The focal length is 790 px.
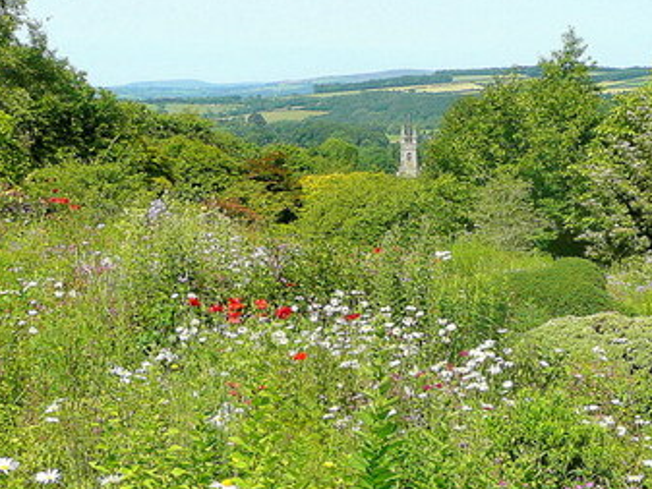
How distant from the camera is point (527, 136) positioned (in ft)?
118

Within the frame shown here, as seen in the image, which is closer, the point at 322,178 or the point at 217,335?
the point at 217,335

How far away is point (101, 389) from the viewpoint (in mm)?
5452

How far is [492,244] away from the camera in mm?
17546

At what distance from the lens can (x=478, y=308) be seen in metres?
7.51

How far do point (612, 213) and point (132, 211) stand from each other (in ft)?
42.0

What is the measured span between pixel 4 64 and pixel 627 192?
1752 cm

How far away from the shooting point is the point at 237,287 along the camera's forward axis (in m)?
7.81

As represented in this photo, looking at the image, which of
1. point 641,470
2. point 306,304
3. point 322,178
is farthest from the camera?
point 322,178

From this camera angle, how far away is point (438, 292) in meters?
8.00

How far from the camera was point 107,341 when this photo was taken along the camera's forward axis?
6.27 m

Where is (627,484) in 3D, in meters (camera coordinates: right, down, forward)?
(1.81, 1.44, 4.58)

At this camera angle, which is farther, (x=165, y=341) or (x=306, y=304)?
(x=306, y=304)

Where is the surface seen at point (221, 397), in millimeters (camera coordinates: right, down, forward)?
(-533, 784, 3998)

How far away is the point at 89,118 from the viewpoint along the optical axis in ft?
104

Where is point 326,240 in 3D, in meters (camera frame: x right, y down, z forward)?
(0.00, -0.04, 9.28)

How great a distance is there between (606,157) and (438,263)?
462 inches

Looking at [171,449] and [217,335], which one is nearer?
[171,449]

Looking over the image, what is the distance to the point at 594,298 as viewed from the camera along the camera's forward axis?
30.8 feet

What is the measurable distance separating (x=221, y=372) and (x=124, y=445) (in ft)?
4.74

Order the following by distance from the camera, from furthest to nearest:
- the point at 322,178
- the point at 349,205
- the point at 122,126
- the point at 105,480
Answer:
the point at 322,178, the point at 122,126, the point at 349,205, the point at 105,480

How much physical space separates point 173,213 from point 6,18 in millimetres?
10636

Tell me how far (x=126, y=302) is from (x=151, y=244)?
41.6 inches
